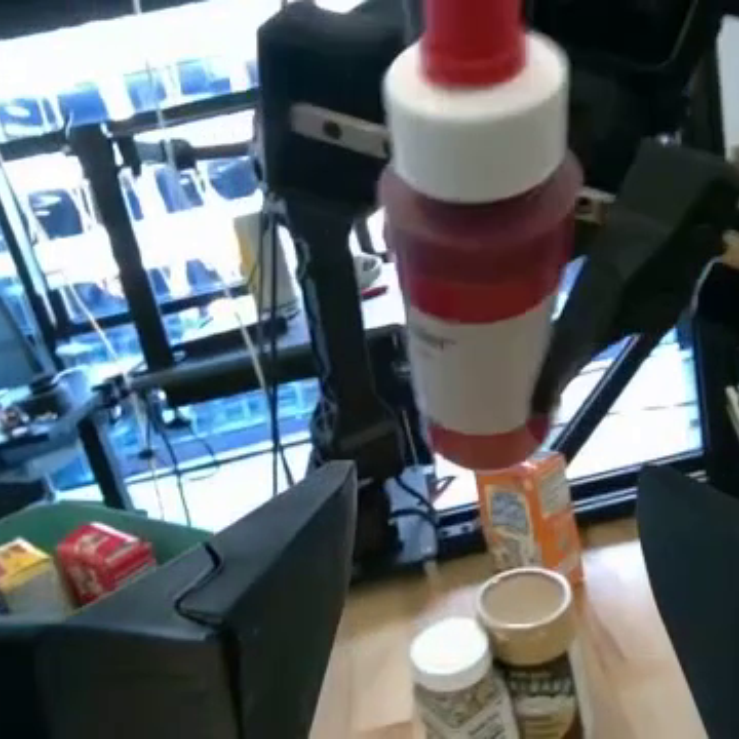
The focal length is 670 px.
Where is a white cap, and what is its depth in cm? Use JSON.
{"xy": [448, 649], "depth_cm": 37.2}
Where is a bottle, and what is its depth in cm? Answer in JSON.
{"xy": [479, 185], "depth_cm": 10.2}
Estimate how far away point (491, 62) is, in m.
0.095
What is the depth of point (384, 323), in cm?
106.6
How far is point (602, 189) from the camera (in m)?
0.197
